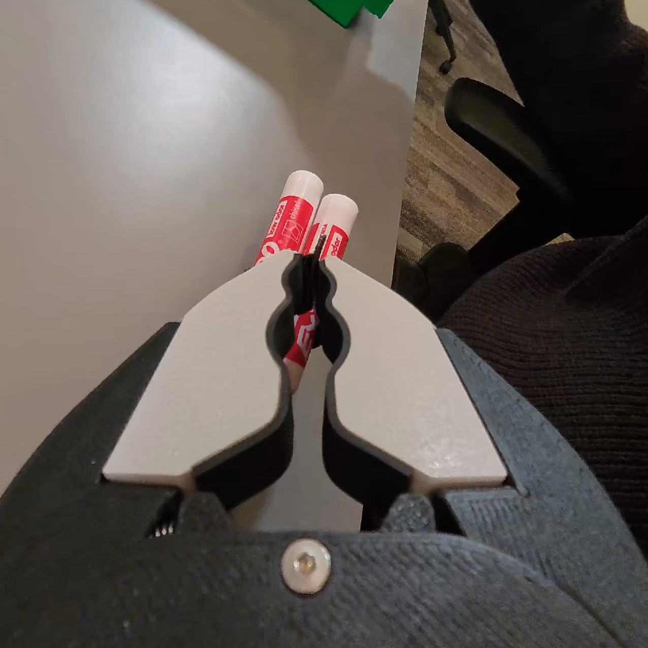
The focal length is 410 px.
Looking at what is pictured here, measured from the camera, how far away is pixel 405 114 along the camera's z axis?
0.355 meters

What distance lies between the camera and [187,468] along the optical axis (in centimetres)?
6.7

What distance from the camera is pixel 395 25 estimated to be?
1.352ft

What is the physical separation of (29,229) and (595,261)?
324mm

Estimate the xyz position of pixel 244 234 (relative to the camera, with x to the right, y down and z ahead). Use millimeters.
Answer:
(-43, -49, 213)

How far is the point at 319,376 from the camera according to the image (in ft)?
0.685

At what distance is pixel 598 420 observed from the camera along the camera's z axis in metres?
0.215

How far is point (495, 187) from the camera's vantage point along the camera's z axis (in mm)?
2040

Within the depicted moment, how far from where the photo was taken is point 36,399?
5.55 inches

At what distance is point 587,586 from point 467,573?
17 mm

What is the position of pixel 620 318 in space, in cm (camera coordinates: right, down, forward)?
(17.0, -0.6, 24.2)

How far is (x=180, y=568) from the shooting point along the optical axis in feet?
0.172

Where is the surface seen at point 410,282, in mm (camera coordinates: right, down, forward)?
(77, -42, 368)

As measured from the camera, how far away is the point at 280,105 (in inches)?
10.43
